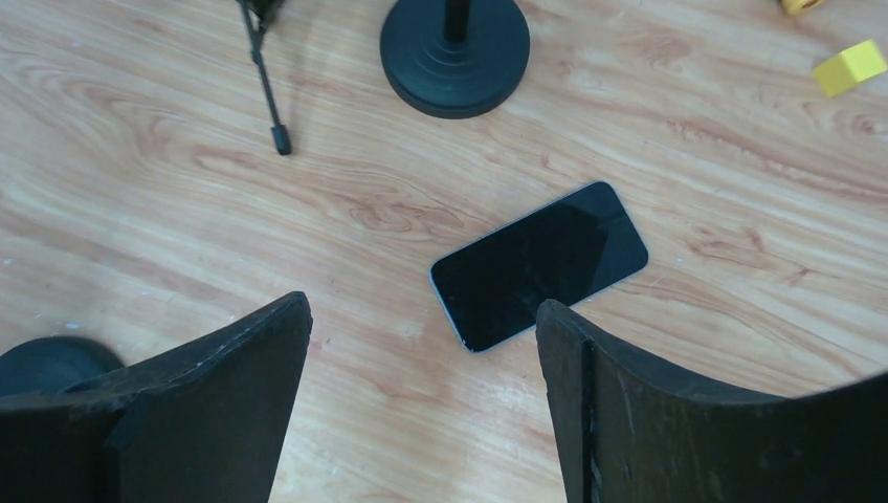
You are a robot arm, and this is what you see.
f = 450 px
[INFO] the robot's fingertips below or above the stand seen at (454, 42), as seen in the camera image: Below
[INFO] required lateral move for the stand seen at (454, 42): Right
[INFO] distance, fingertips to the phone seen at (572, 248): 8in
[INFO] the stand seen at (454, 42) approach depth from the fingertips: 9in
